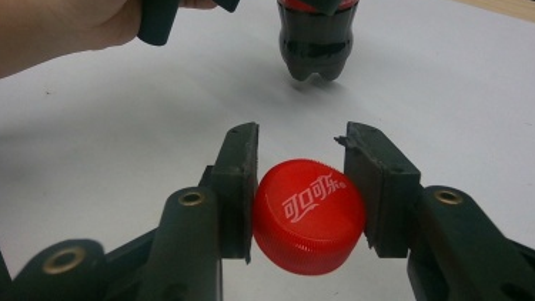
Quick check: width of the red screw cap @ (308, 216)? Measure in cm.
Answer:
Somewhere near 2.8 cm.
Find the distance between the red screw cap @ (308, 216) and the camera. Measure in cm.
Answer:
Close to 7.9 cm.
